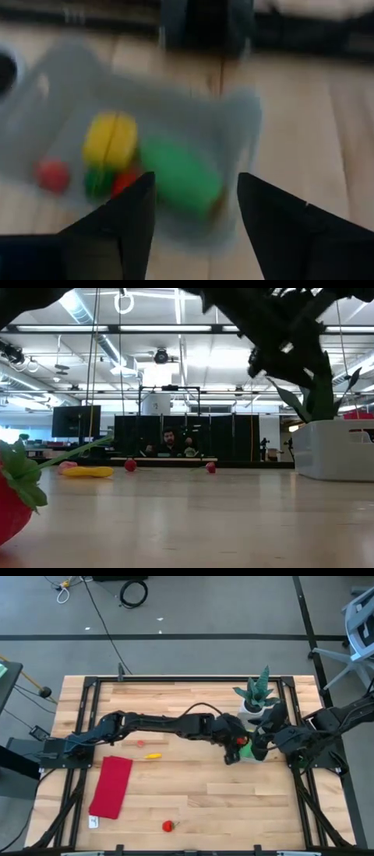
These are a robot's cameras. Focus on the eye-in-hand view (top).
What distance separates the tupperware located at (x=161, y=99) from the camera (cm)? Just the number.
=> 26.0
11 centimetres — is pixel (x=209, y=147) closer than that to the camera?
=> no
dist pixel (x=344, y=102) to pixel (x=59, y=175) (cm)? Just the number.
=> 34.5
I need to know which is nearer the camera, pixel (x=45, y=220) or pixel (x=290, y=104).
=> pixel (x=45, y=220)
Which object has the greater depth, pixel (x=73, y=190) or pixel (x=275, y=64)?
=> pixel (x=275, y=64)
